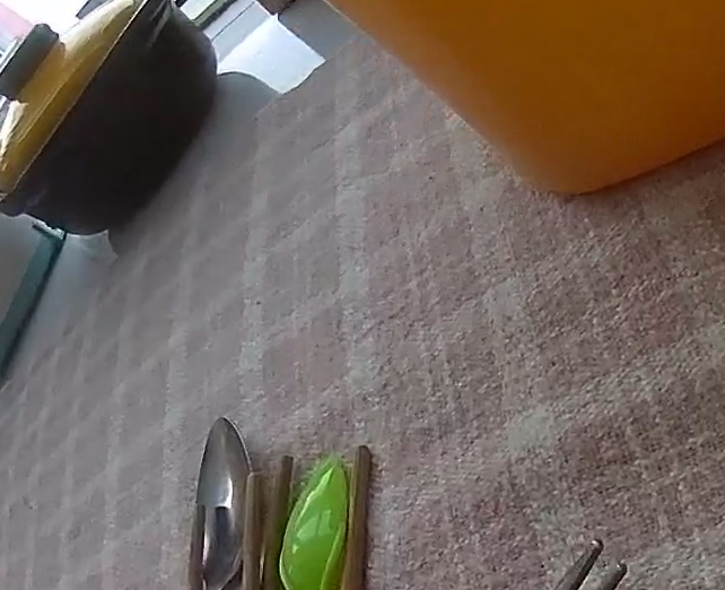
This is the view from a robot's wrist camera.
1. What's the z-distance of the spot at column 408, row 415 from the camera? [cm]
I'd say 17.7 centimetres.
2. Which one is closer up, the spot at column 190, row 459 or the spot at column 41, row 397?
The spot at column 190, row 459 is closest.
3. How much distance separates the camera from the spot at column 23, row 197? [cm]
37.6 centimetres from the camera.
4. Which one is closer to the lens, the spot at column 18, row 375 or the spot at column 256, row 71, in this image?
Looks like the spot at column 256, row 71.
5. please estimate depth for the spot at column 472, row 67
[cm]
About 14.0 centimetres.
